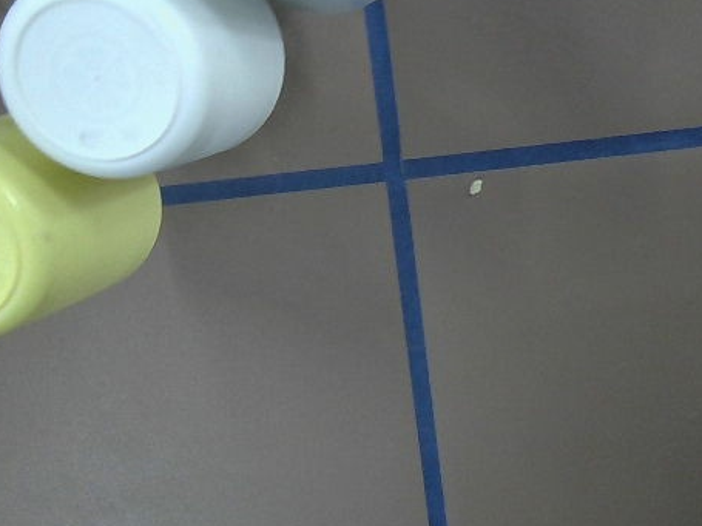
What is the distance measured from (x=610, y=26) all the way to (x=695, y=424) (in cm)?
21.0

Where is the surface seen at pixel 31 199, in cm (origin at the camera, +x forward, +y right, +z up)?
(21.0, -9.0, 1.8)

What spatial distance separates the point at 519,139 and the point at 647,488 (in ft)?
0.659

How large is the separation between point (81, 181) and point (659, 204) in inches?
10.31

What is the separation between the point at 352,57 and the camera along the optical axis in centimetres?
33.8

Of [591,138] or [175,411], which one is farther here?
[175,411]

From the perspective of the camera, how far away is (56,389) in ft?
1.278

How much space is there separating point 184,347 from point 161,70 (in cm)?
21.1

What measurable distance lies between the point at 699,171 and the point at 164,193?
0.863 feet

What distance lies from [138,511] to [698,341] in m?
0.311

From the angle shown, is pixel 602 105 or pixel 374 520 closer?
pixel 602 105

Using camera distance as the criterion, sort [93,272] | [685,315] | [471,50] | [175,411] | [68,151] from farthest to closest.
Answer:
[175,411], [685,315], [471,50], [93,272], [68,151]

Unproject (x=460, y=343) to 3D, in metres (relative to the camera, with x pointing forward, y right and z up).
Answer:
(0.368, 0.056, -0.041)

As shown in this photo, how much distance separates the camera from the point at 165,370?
38.3 cm

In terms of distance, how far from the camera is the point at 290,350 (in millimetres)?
375

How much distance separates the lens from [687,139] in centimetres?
33.6

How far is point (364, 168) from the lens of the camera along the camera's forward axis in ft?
1.150

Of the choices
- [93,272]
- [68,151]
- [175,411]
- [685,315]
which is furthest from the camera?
[175,411]

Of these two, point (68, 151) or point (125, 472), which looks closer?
point (68, 151)

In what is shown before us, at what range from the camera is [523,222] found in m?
0.351

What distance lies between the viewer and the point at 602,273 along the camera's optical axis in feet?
1.163

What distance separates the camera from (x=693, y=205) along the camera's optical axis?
343 mm

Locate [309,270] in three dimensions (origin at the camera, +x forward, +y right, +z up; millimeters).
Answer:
(365, -21, -4)
